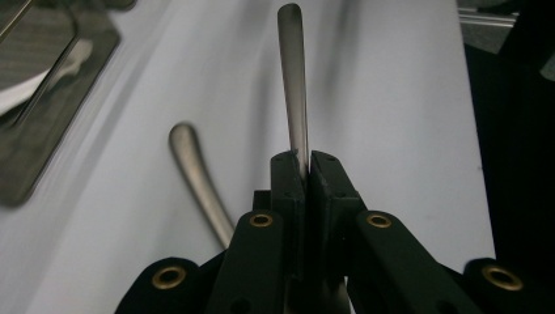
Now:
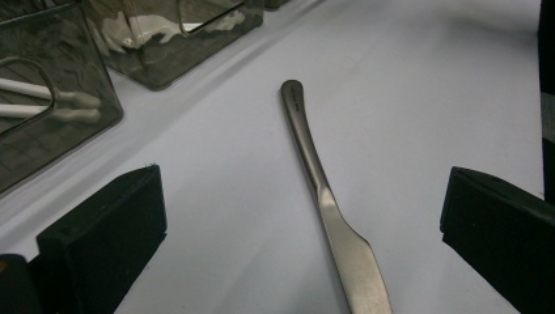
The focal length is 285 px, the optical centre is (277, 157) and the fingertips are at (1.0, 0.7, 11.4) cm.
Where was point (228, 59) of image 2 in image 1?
[95, 115]
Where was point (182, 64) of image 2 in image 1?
[36, 154]
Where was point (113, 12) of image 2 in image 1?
out of view
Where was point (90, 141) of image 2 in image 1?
out of view
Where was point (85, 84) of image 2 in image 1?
out of view
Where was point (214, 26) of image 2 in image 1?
[57, 77]
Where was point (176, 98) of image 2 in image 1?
[46, 210]
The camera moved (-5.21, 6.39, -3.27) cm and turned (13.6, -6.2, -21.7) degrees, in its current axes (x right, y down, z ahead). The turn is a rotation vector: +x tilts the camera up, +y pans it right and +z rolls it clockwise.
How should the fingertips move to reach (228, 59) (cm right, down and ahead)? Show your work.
Match in image 1: (95, 115)
Lens distortion: small
With the camera's turn undone = (95, 115) rotated by (-13.6, 6.2, 21.7) degrees = (153, 129)
Disparity in x = 153 - 228 = -75 px
Pixels from centre = 153 - 277 = -124 px
Depth = (focal length * move right - pixels from centre * move ahead) / disparity = (285 * (-5.21) - (-124) * (-3.27)) / (-75) = (-1484.85 - 405.48) / (-75) = -1890.33 / (-75) = 25.2 cm
Right of the camera = (x - centre x) * depth / focal length = (228 - 277) * 25.2 / 285 = -4.3 cm
Down from the camera = (y - centre y) * depth / focal length = (59 - 157) * 25.2 / 285 = -8.7 cm
From the fingertips = (right, down, depth) - fingertips = (-4.3, -8.7, 25.2) - (1.0, 0.7, 11.4) = (-5.3, -9.4, 13.8) cm
Between the fingers? no
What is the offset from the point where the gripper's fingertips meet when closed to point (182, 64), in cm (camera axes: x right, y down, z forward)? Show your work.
Match in image 1: (36, 154)
Lens distortion: small
With the camera's turn undone = (36, 154) rotated by (-13.6, 6.2, 21.7) degrees = (90, 142)
Disparity in x = 90 - 182 = -92 px
Pixels from centre = 90 - 277 = -187 px
Depth = (focal length * move right - pixels from centre * move ahead) / disparity = (285 * (-5.21) - (-187) * (-3.27)) / (-92) = (-1484.85 - 611.49) / (-92) = -2096.34 / (-92) = 22.8 cm
Right of the camera = (x - centre x) * depth / focal length = (182 - 277) * 22.8 / 285 = -7.6 cm
Down from the camera = (y - centre y) * depth / focal length = (64 - 157) * 22.8 / 285 = -7.4 cm
From the fingertips = (right, down, depth) - fingertips = (-7.6, -7.4, 22.8) - (1.0, 0.7, 11.4) = (-8.6, -8.1, 11.4) cm
Between the fingers? no
